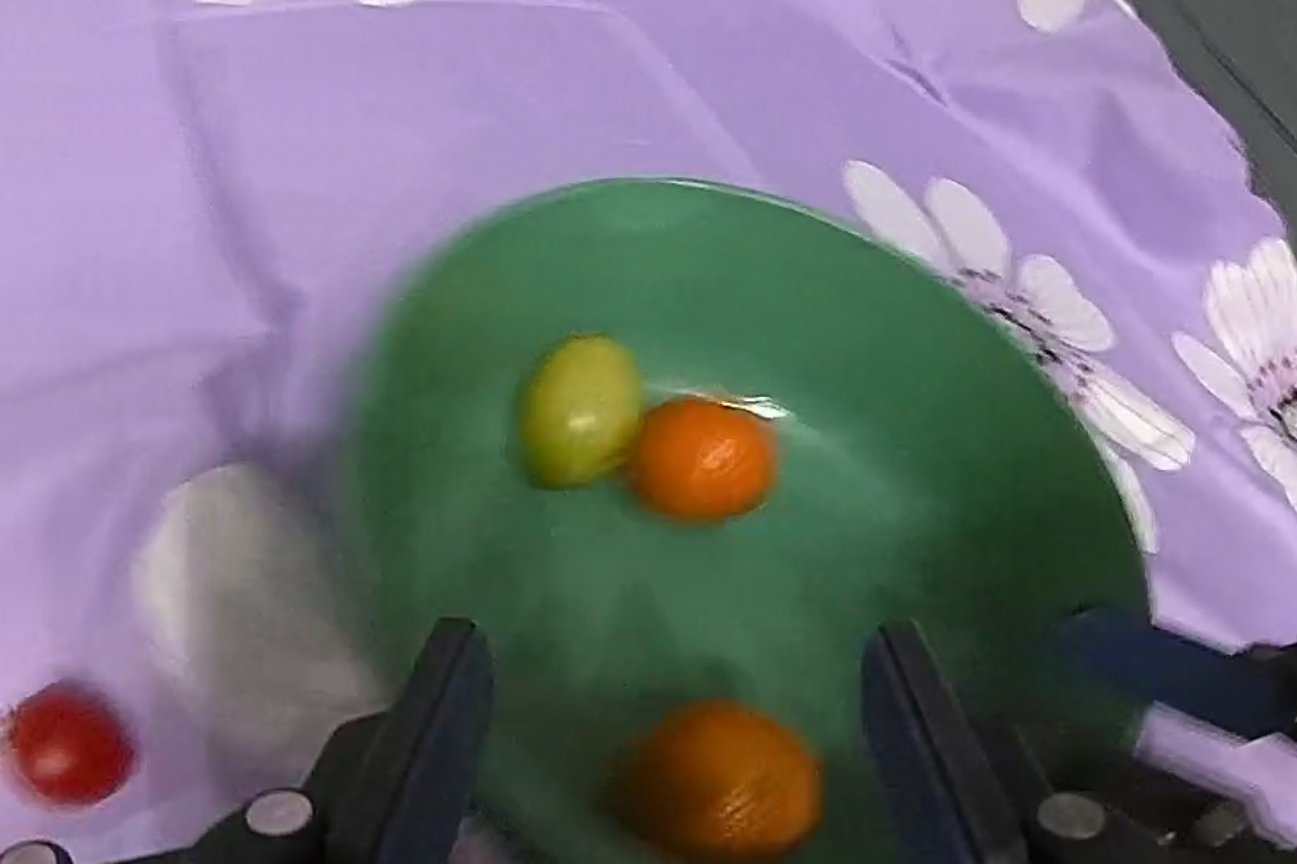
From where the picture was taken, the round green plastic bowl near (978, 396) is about 273 millimeters away.
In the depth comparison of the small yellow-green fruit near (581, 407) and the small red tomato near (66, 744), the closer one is the small red tomato.
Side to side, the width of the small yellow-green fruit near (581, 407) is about 37 millimeters.
